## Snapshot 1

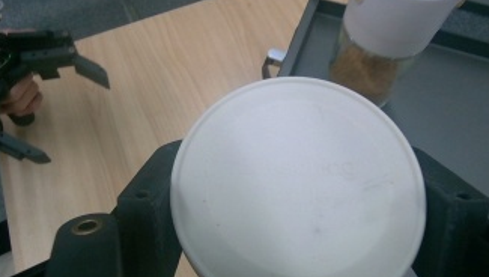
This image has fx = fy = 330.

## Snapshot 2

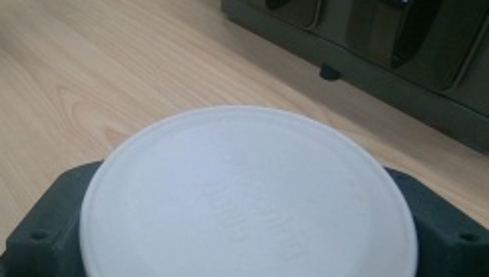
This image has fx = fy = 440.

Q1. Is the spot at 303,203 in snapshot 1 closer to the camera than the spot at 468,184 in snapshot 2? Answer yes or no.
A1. yes

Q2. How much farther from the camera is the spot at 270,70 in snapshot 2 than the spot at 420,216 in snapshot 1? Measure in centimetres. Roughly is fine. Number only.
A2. 34

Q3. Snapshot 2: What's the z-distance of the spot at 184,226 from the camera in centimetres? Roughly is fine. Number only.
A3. 7

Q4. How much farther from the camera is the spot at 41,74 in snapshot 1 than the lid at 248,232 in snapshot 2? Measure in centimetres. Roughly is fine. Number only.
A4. 37

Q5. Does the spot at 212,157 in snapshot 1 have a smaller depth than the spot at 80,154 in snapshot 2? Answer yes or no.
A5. yes

